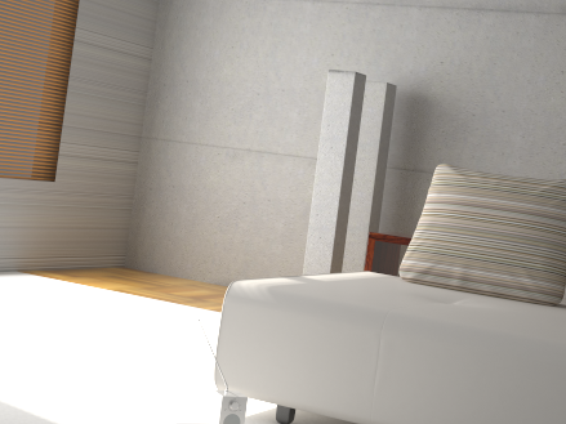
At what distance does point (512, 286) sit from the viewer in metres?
5.32

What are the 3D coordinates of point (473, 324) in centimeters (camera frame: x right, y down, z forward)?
(69, 40, 419)

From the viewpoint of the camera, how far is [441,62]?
8331mm

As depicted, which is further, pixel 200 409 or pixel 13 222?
pixel 13 222

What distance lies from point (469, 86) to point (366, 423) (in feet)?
14.5

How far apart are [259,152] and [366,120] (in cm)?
112

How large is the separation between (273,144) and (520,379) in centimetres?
509

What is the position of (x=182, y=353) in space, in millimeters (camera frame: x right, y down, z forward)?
(-506, 707, 5787)

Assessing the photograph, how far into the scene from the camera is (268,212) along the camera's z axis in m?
8.92

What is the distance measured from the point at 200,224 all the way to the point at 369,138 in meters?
1.75

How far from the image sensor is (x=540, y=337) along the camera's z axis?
408cm

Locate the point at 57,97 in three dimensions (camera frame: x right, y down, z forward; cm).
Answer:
(-174, -89, 874)

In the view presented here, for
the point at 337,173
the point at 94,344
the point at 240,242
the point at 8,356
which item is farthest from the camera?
the point at 240,242

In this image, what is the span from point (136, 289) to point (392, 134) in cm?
220

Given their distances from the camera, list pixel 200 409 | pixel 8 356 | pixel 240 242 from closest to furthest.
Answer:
1. pixel 200 409
2. pixel 8 356
3. pixel 240 242

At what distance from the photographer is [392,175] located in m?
8.48

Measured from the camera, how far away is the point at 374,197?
8200 millimetres

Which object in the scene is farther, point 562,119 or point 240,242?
point 240,242

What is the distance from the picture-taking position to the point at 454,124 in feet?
27.2

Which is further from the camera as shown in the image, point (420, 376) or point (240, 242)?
point (240, 242)

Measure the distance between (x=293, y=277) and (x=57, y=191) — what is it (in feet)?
12.9

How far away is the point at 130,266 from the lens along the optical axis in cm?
947

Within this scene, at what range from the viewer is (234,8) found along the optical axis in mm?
9094
